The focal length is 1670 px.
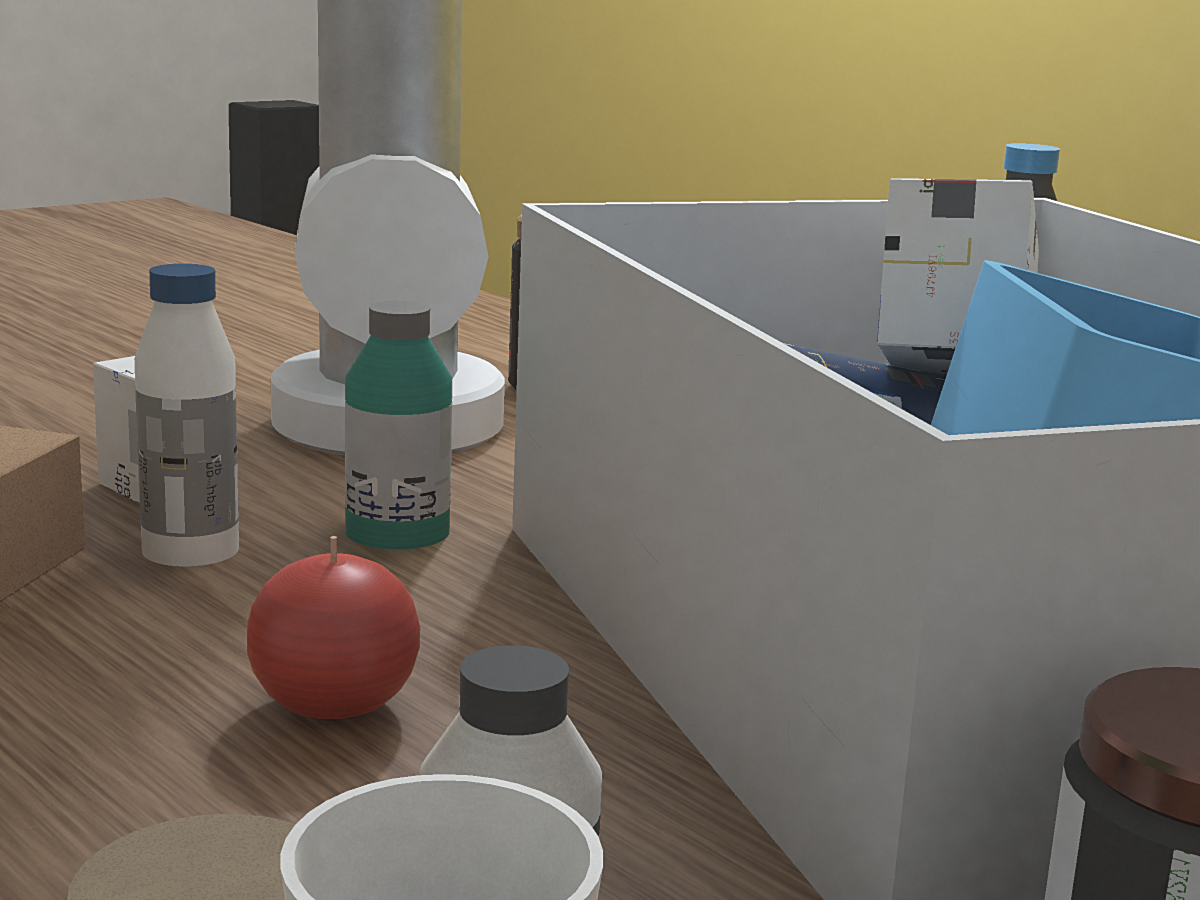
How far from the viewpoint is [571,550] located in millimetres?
779

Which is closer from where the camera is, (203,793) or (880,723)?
(880,723)

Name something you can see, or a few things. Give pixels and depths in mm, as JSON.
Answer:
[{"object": "box", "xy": [946, 260], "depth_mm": 726}]

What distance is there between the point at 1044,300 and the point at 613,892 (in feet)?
0.84

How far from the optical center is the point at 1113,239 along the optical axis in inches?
33.74

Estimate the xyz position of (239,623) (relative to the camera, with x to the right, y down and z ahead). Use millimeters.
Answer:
(-160, 77, 740)

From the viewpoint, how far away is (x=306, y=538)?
844 millimetres

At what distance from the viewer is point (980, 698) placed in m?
0.49

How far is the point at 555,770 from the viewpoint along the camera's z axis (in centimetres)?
45.3

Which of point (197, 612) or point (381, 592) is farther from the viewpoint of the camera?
point (197, 612)

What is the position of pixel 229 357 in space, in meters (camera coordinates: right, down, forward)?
(-0.175, -0.044, 0.790)

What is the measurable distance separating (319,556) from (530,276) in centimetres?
21.7

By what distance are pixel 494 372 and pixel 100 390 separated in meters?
0.25

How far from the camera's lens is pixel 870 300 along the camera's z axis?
2.939 ft

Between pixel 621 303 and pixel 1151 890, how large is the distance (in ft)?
1.13

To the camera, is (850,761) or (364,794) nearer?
(364,794)

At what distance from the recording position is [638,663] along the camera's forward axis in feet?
2.30

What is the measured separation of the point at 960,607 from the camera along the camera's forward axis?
18.91 inches
